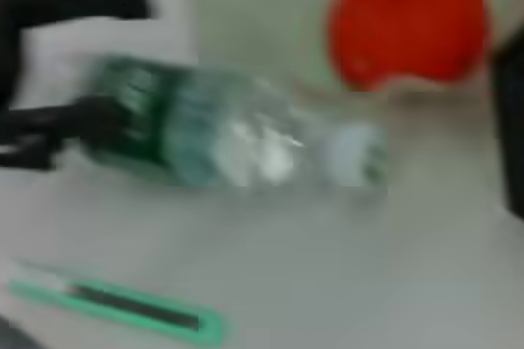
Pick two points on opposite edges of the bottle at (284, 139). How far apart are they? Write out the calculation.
True size ≈ 12.6 cm
Edge pixels: (127, 117), (384, 153)
Size in the image = √((384 − 127)² + (153 − 117)²) = 260 px
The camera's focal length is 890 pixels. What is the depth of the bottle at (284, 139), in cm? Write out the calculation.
Distance from the camera = focal length × true size / size in the image = 890 × 12.6 / 260 = 43.1 cm
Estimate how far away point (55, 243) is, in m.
0.469
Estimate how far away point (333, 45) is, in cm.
47.3
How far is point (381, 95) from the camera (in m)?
0.419
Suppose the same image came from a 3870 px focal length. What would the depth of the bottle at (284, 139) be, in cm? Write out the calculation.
Distance from the camera = focal length × true size / size in the image = 3870 × 12.6 / 260 = 187.5 cm
